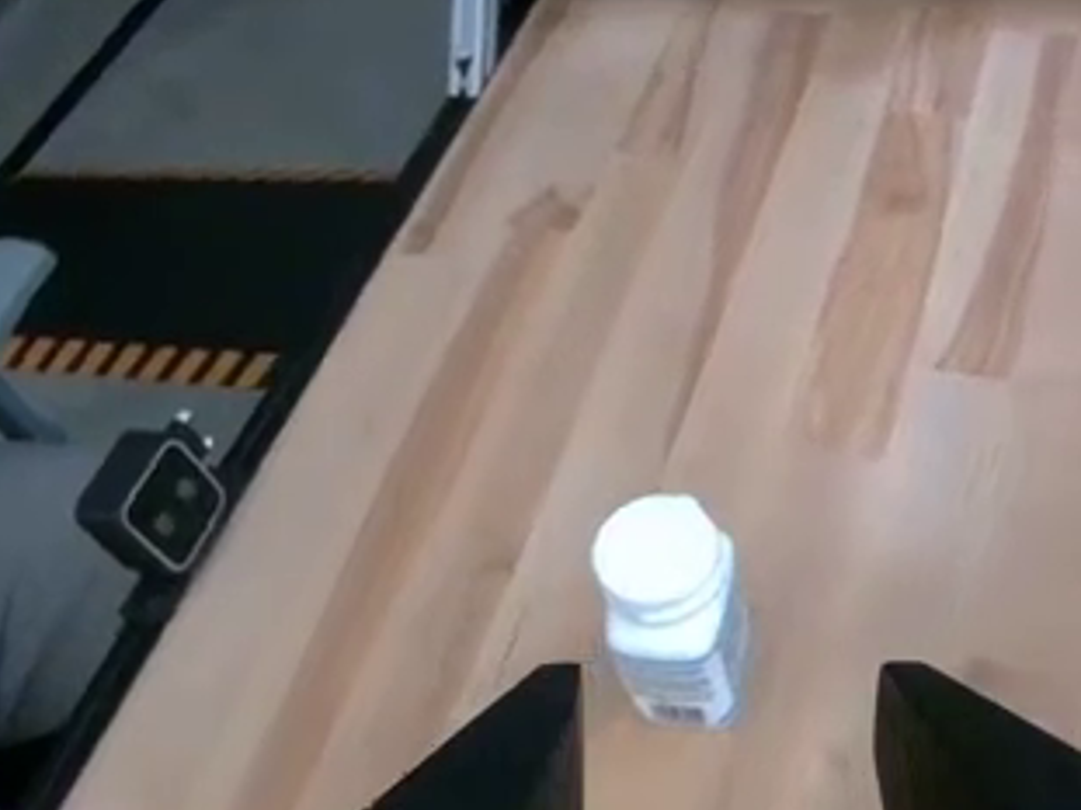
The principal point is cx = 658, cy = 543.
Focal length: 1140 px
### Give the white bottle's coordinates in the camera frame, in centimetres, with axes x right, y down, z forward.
(0.9, 2.8, 35.0)

